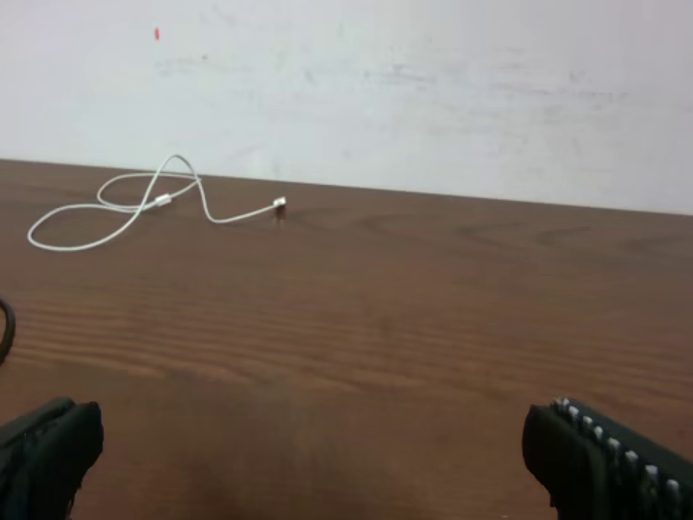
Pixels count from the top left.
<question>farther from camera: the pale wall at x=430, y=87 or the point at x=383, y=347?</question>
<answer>The pale wall at x=430, y=87.</answer>
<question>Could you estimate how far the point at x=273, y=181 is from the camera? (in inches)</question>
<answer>23.9 in.</answer>
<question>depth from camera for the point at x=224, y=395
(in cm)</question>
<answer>30.3 cm.</answer>
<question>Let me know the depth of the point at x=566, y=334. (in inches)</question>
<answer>15.8 in.</answer>
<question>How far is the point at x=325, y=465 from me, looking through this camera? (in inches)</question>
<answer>10.6 in.</answer>
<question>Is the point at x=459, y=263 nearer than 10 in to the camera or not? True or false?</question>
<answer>False.</answer>
